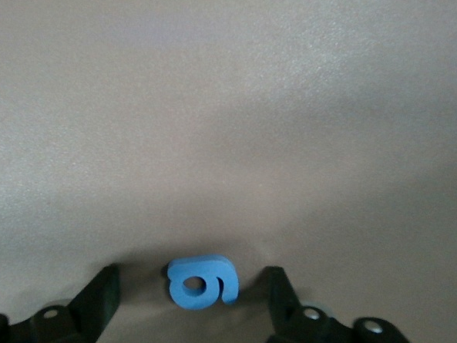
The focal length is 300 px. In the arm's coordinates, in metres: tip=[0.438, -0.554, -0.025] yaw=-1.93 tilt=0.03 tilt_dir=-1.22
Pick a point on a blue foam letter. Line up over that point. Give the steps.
Blue foam letter: at (213, 268)
Spot straight below the gripper: (194, 284)
Offset right in the picture ≈ 0.010 m
Offset up in the picture ≈ 0.019 m
Picture right, in the arm's axes = (cos(yaw), sin(yaw)) = (cos(-1.93), sin(-1.93)) = (-0.352, -0.936)
Picture up, in the arm's axes = (-sin(yaw), cos(yaw)) = (0.936, -0.352)
Move = offset right × picture right + offset up × picture up = 0.010 × (-0.352, -0.936) + 0.019 × (0.936, -0.352) = (0.014, -0.016) m
Target = tip + move = (0.438, -0.554) + (0.014, -0.016) = (0.452, -0.570) m
Distance to move = √(0.014² + (-0.016)²) = 0.021 m
Lined up already (within 0.02 m)? 0.021 ≥ 0.02, so no
